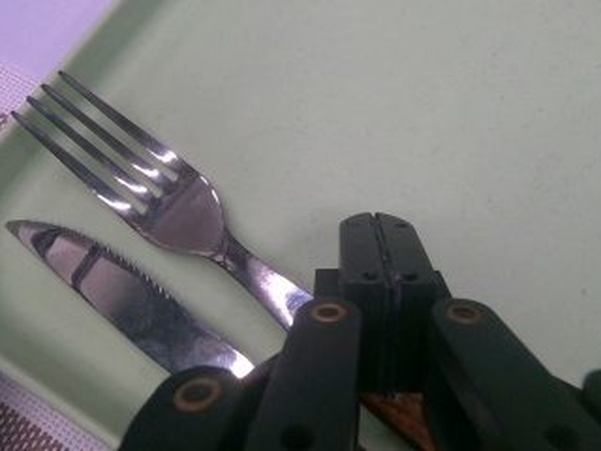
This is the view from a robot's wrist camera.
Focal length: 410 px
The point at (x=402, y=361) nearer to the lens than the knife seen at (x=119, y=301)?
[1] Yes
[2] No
1
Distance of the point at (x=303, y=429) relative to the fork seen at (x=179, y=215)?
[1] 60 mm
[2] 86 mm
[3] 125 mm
2
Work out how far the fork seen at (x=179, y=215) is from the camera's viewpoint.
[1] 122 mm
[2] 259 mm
1
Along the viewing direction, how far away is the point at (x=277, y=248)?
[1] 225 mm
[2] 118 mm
2
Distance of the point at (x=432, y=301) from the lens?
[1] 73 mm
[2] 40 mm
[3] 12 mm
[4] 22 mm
1
